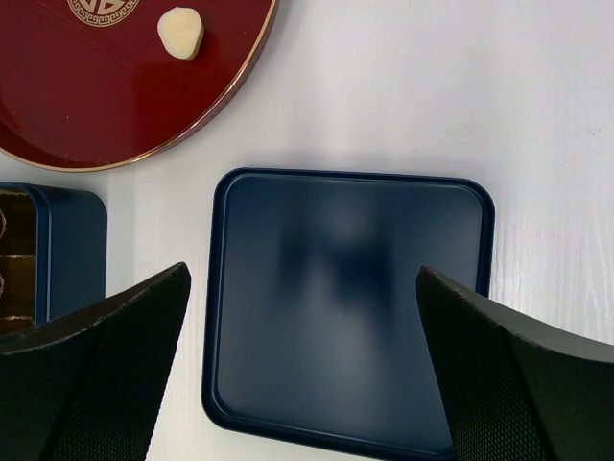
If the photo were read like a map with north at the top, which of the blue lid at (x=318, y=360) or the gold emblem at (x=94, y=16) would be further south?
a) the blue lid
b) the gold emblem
a) the blue lid
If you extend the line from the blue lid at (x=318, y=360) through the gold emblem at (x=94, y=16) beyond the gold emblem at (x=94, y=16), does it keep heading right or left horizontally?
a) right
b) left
b) left
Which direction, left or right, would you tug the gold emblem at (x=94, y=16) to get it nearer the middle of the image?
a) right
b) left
a) right
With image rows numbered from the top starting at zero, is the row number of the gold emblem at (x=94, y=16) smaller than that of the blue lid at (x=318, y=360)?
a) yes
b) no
a) yes
